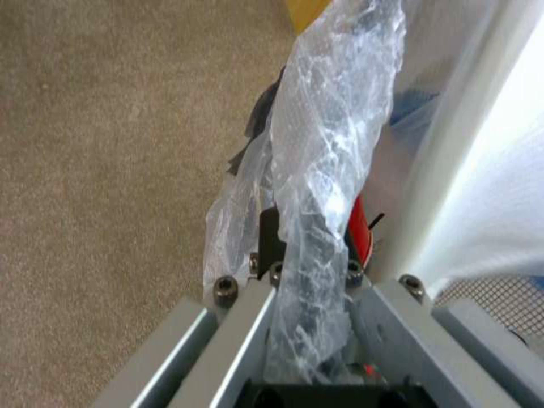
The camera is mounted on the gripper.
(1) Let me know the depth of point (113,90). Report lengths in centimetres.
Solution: ~46.2 centimetres
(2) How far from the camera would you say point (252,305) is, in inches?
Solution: ~3.3 inches
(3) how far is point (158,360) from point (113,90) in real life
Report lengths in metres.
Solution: ~0.493 metres
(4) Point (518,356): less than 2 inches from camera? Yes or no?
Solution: No
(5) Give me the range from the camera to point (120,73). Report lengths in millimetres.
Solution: ~473 millimetres
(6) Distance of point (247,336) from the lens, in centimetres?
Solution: ~7.2 centimetres
